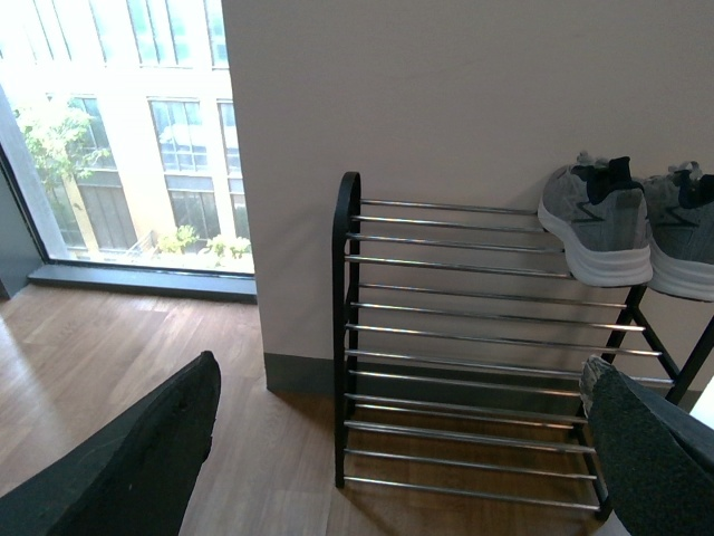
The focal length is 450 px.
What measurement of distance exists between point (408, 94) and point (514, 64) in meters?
0.137

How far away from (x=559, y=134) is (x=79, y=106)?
4.113 ft

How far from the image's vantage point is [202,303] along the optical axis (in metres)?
1.322

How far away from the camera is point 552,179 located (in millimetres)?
557

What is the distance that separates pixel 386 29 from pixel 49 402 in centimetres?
105.1

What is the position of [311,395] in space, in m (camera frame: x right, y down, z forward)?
(-0.099, 0.267, 0.974)

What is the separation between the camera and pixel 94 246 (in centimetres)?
150.1

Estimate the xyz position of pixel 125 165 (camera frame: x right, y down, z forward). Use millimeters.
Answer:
(-688, -321, 1316)

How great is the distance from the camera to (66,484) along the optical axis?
0.061 m

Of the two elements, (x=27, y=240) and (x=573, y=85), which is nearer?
(x=573, y=85)

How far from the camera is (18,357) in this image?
3.747ft

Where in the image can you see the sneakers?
[597,218]

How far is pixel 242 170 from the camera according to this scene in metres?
0.675

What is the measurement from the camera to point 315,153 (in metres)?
0.646

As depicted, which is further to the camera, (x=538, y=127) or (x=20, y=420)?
(x=20, y=420)

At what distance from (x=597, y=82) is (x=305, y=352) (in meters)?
0.626

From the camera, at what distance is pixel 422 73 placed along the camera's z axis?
0.574m

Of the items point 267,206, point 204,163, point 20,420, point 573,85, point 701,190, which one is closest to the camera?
point 701,190
